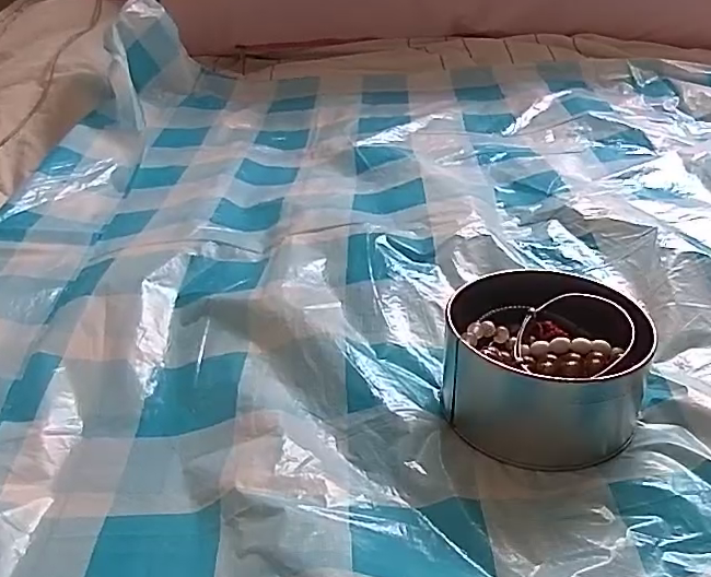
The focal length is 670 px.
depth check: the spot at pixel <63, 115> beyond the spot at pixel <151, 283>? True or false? true
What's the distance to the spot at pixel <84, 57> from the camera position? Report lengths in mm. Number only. 729
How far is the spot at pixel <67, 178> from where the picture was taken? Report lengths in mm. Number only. 568
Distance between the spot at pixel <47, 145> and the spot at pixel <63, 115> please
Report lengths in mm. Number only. 47
